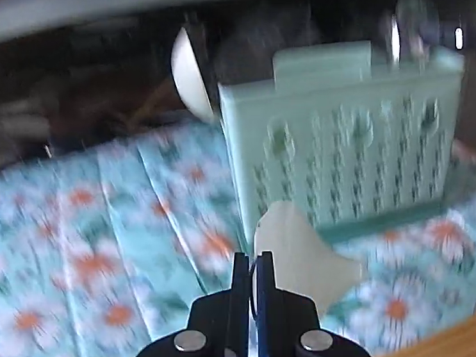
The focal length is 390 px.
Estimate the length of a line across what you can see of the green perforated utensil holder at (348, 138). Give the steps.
Actual span ≈ 15.3 cm
Edges: (338, 46), (355, 234)
Span in pixels = √((355 − 338)² + (234 − 46)²) = 189 px
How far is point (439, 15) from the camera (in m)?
0.68
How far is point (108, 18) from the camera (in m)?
0.71
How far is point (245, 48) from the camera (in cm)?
65.9
